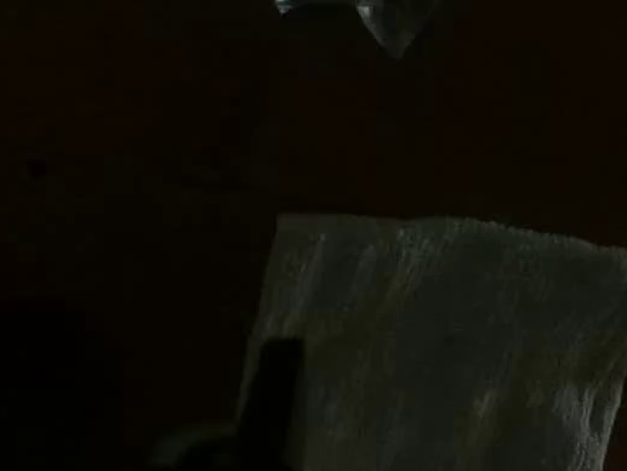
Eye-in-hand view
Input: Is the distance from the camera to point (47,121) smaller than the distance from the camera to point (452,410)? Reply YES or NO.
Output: YES.
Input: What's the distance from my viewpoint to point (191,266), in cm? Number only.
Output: 40.4
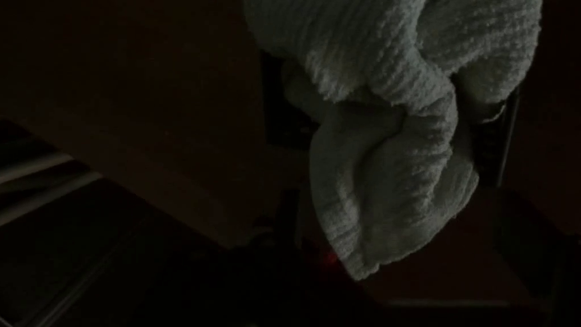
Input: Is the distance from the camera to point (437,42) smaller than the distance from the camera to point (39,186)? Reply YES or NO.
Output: YES.
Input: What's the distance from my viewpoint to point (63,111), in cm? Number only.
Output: 55.5
